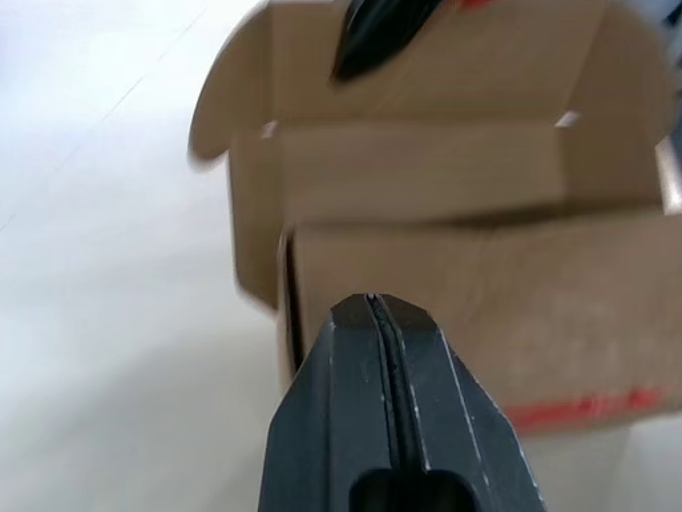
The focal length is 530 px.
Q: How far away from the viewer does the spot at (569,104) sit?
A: 23.4 centimeters
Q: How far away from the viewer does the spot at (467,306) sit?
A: 14.1 centimeters
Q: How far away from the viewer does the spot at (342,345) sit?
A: 7.0 centimeters
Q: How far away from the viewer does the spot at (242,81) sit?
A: 20.0 centimeters
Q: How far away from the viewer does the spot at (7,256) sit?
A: 28.1 centimeters
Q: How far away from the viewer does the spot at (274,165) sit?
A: 21.1 centimeters
